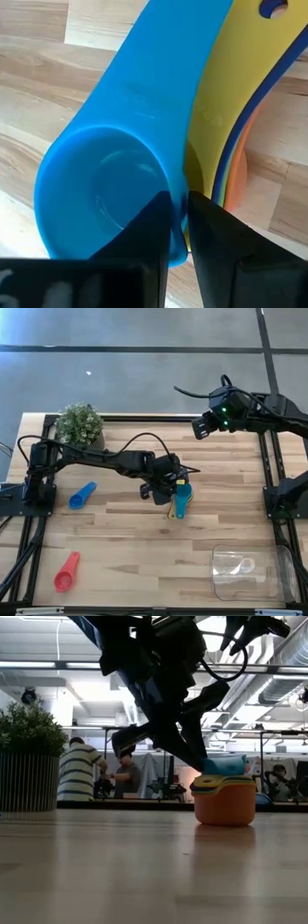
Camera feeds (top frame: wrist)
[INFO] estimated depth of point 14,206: 30.5 cm
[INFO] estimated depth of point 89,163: 12.0 cm
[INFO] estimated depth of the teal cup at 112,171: 12.4 cm
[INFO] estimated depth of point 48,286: 3.6 cm
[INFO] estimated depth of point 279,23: 10.8 cm
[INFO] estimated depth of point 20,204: 30.0 cm
